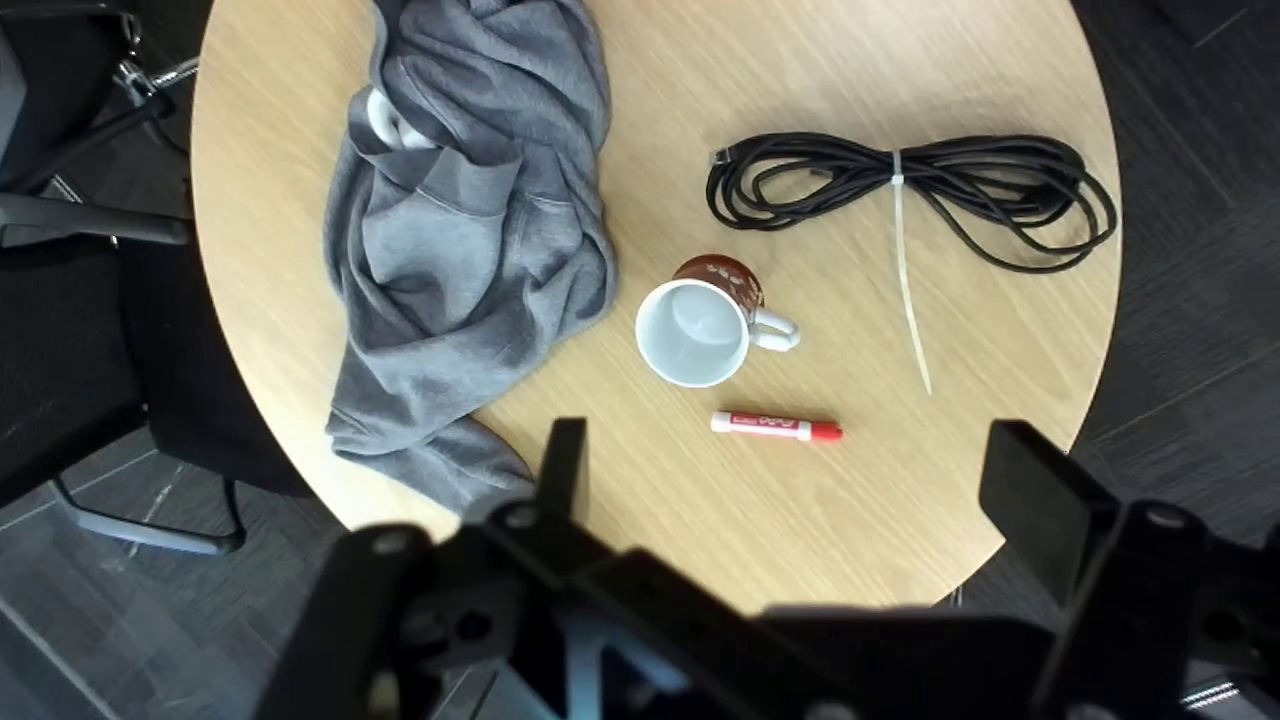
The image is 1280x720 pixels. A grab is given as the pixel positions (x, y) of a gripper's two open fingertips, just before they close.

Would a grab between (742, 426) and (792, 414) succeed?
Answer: No

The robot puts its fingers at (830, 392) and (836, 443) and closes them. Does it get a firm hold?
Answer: No

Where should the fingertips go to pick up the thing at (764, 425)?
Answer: [[771, 447], [780, 394]]

